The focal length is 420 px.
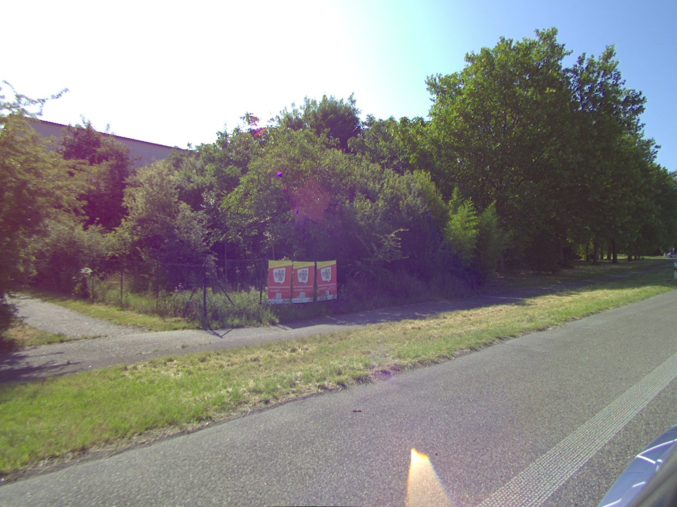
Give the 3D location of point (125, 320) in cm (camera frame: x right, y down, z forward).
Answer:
(-564, 171, 1083)

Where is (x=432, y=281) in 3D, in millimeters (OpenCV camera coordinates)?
(3840, 1119, 17658)

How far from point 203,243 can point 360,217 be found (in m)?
7.91

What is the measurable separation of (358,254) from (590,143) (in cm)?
1686

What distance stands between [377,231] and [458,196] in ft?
23.6

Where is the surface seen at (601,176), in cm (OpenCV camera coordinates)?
(1512, -428, 2523)

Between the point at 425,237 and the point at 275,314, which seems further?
the point at 425,237

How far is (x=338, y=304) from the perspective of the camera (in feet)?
43.3

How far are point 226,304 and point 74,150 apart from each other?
3035 cm

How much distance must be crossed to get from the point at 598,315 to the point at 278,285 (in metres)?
8.06

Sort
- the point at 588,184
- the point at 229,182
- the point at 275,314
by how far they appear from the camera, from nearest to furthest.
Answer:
the point at 275,314
the point at 229,182
the point at 588,184

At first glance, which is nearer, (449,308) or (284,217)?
(449,308)

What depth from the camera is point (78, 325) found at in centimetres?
1037

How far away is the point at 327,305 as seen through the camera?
12.9m

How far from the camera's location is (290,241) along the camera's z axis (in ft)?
50.4

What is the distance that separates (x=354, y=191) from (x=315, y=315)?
29.7ft

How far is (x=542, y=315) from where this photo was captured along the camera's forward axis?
9.80 metres

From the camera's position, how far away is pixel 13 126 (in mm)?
7559

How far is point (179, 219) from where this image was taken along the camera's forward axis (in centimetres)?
1903

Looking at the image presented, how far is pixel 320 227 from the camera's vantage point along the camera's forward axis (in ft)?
50.6

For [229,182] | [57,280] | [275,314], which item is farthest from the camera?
[229,182]

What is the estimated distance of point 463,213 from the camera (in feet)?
65.2

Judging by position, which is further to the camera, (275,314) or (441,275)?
(441,275)
